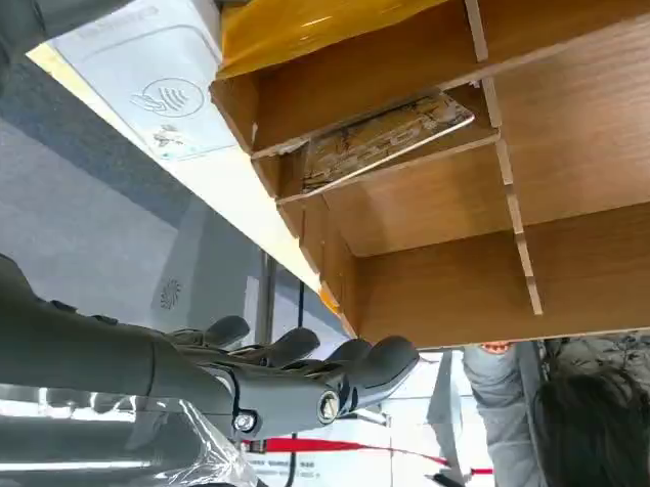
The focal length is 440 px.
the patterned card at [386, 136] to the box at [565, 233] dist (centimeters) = 14.3
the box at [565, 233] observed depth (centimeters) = 23.6
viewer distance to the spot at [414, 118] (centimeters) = 14.4
